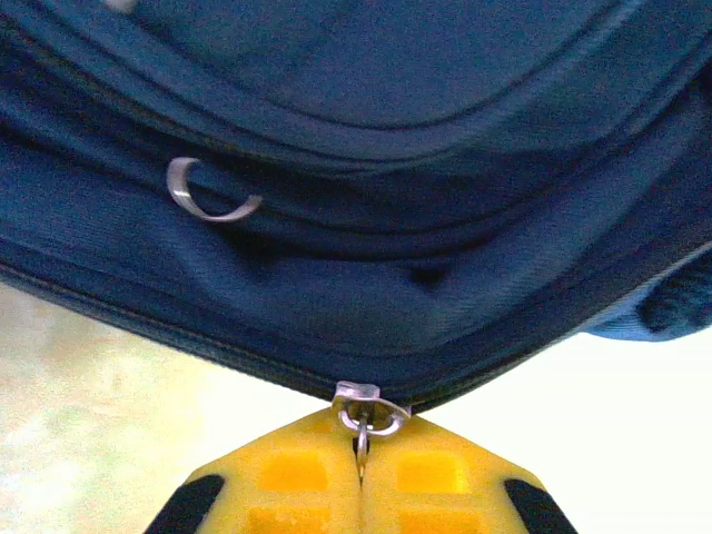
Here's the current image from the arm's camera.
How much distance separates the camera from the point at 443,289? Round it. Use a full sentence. In this image, the depth of the point at 443,289 is roughly 9 centimetres.
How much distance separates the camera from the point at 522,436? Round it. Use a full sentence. In this image, the depth of the point at 522,436 is roughly 18 centimetres.
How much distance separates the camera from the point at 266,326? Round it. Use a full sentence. In this image, the depth of the point at 266,326 is roughly 8 centimetres.
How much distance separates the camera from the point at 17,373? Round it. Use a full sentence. In this image, the depth of the point at 17,373 is roughly 12 centimetres.
